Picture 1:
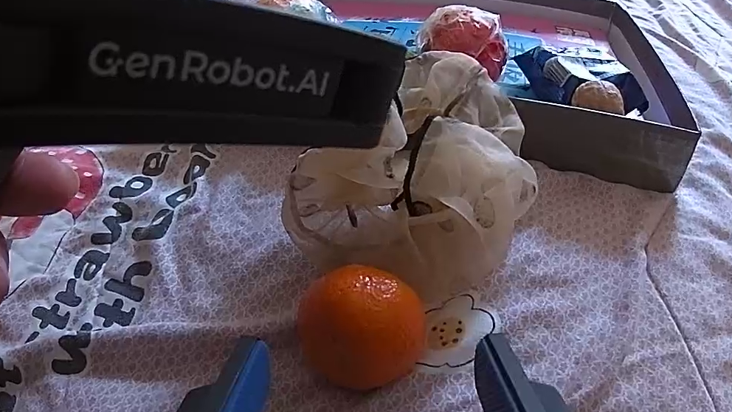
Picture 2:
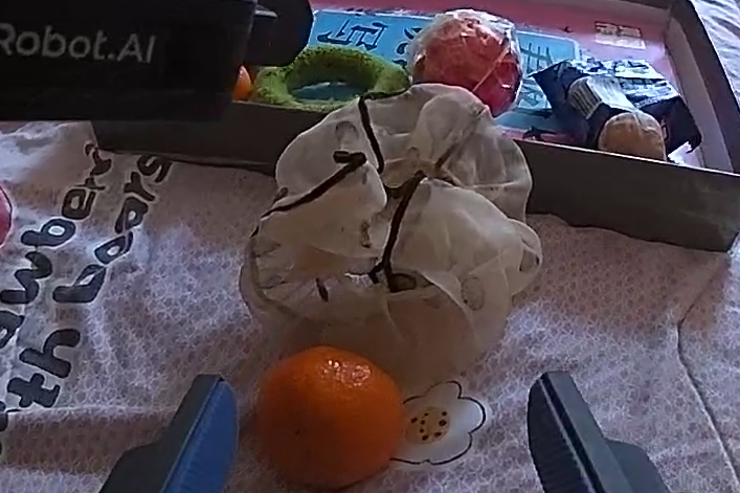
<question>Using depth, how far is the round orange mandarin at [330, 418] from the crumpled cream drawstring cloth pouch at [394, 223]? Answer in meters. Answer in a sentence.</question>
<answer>It's about 0.056m.</answer>
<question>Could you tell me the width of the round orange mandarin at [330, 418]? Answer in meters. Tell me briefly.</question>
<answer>The round orange mandarin at [330, 418]: about 0.042m.</answer>
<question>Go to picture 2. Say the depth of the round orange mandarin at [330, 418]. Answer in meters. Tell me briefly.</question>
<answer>Approximately 0.162m.</answer>
